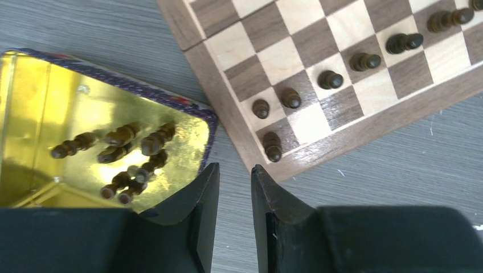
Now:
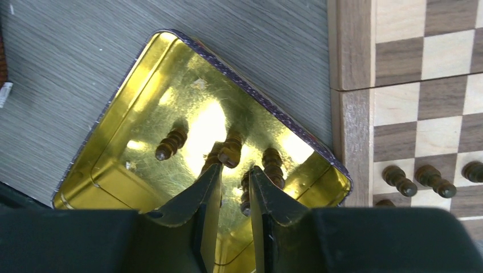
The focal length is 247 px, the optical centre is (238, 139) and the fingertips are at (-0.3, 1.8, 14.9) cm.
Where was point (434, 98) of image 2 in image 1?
[259, 29]
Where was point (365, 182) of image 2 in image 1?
[243, 123]
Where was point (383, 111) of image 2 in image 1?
[224, 56]
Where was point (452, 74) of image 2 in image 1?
[262, 5]
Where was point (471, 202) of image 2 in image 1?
[342, 109]
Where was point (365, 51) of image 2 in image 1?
[184, 12]
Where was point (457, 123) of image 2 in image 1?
[289, 43]
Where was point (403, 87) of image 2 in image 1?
[229, 30]
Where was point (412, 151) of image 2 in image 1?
[266, 81]
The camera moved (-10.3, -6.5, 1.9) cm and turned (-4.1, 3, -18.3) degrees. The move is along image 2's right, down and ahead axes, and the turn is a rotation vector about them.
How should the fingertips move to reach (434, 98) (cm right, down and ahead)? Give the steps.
In image 1: (259, 29)
Lens distortion: small
Corrected for the turn = (259, 29) rotated by (4.1, -3, 18.3) degrees = (284, 19)
Disparity in x = 284 - 434 = -150 px
Pixels from centre = 284 - 238 = 46 px
Depth = (focal length * move right - pixels from centre * move ahead) / disparity = (247 * (-10.3) - 46 * 1.9) / (-150) = (-2544.1 - 87.4) / (-150) = -2631.5 / (-150) = 17.5 cm
Right of the camera ≈ 14.1 cm
Down from the camera ≈ -3.0 cm
Offset = (right, down, depth) - fingertips = (14.1, -3.0, 17.5) - (-0.3, 1.8, 14.9) = (14.4, -4.8, 2.6) cm
Is that point where the fingertips would close? no
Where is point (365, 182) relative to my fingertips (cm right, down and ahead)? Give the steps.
In image 1: (243, 123)
Lens distortion: small
Corrected for the turn = (243, 123) rotated by (4.1, -3, 18.3) degrees = (238, 106)
Disparity in x = 238 - 365 = -127 px
Pixels from centre = 238 - 238 = 0 px
Depth = (focal length * move right - pixels from centre * move ahead) / disparity = (247 * (-10.3) - 0 * 1.9) / (-127) = (-2544.1 - 0) / (-127) = -2544.1 / (-127) = 20.0 cm
Right of the camera = (x - centre x) * depth / focal length = (365 - 238) * 20.0 / 247 = 10.3 cm
Down from the camera = (y - centre y) * depth / focal length = (182 - 139) * 20.0 / 247 = 3.5 cm
Offset = (right, down, depth) - fingertips = (10.3, 3.5, 20.0) - (-0.3, 1.8, 14.9) = (10.6, 1.7, 5.1) cm
Is that point where the fingertips would close? no
